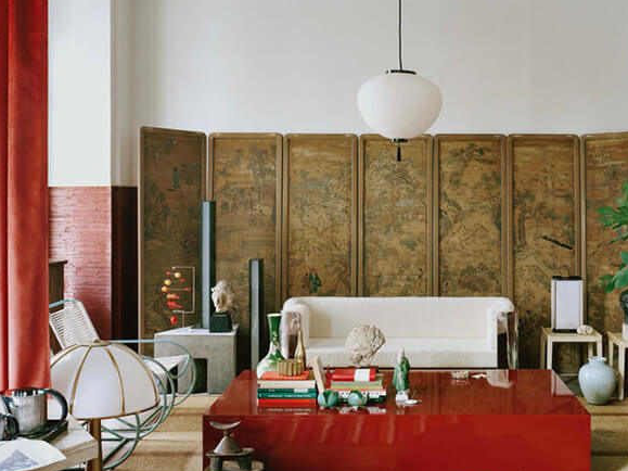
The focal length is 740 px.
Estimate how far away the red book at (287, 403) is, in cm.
425.0
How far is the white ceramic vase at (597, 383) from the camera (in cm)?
552.3
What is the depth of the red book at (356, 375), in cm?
439.8
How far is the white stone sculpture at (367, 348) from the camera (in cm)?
444.1
